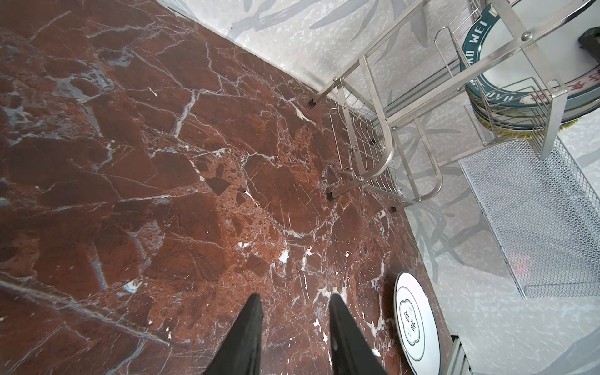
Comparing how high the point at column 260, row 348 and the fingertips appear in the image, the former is lower.
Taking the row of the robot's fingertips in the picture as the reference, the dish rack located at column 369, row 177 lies above it.
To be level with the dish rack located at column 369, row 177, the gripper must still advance 27.1cm.
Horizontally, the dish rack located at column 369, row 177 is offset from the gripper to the right.
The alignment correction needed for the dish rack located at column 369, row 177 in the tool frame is 12.7cm right and 6.3cm down.
